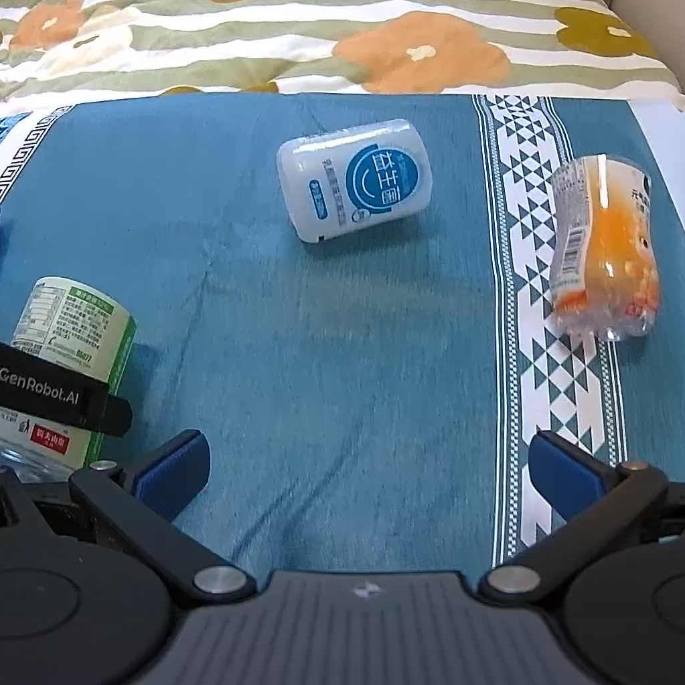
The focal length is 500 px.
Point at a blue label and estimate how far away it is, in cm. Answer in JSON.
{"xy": [382, 178], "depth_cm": 25.7}
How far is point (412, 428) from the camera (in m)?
0.24
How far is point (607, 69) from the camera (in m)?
0.68
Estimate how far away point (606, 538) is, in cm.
6.4
